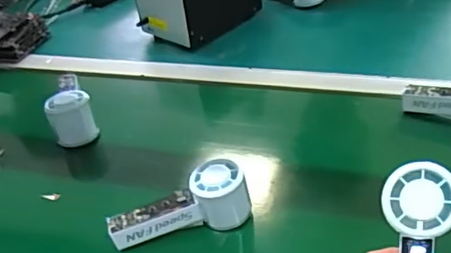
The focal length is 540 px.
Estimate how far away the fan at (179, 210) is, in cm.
58.0
